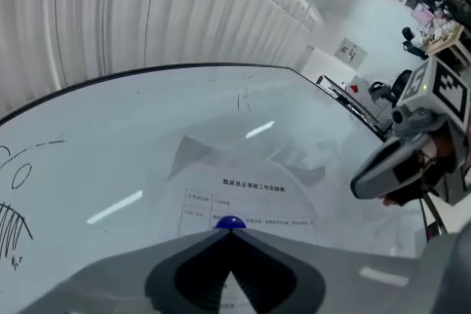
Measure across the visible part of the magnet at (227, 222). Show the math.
Physical size ≈ 2.5 cm
Opposite edges: (216, 222), (244, 222)
Apparent size = 244 − 216 = 28 px
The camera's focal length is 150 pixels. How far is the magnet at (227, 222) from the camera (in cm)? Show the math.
Distance from the camera = focal length × physical size ÷ apparent size = 150 × 2.5 ÷ 28 = 13.4 cm
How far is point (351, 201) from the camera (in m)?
0.19
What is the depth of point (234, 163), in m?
0.18
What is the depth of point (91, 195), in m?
0.11
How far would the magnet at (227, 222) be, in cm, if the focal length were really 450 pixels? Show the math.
Distance from the camera = focal length × physical size ÷ apparent size = 450 × 2.5 ÷ 28 = 40.2 cm
